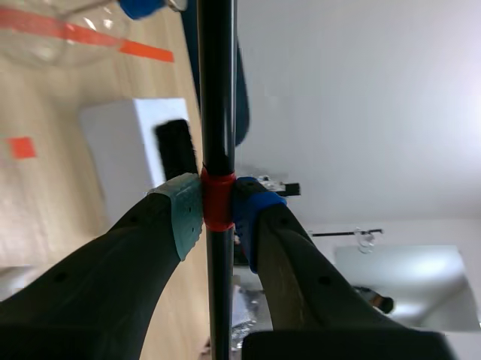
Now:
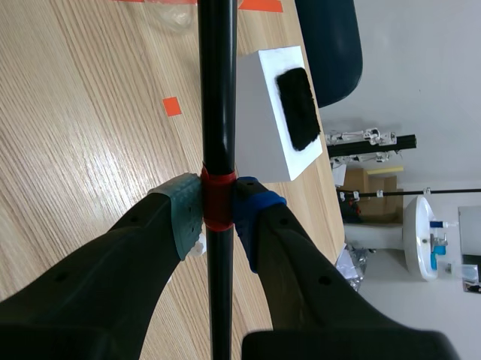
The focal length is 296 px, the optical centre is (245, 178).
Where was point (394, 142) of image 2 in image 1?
[283, 189]
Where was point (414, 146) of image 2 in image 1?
[298, 194]
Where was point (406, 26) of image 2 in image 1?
[290, 91]
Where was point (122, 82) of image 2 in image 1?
out of view
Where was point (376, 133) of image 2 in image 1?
[267, 180]
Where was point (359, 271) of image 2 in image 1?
[252, 314]
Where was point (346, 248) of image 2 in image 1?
[240, 291]
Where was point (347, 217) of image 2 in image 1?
[241, 259]
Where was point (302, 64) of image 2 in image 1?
[185, 116]
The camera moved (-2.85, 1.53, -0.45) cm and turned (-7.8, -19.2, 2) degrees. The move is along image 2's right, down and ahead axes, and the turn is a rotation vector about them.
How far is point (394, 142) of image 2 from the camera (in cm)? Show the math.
In image 1: (283, 189)
Lens distortion: small
Corrected for the turn = (283, 189) rotated by (7.8, 19.2, -2) degrees = (393, 144)
Parallax in y = 144 − 142 = 2 px, too small to triangulate
Depth by eye ≈ 174.6 cm
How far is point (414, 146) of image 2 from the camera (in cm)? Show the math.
In image 1: (298, 194)
Lens distortion: small
Corrected for the turn = (298, 194) rotated by (7.8, 19.2, -2) degrees = (412, 149)
Parallax in y = 149 − 146 = 3 px, too small to triangulate
Depth by eye ≈ 172.0 cm
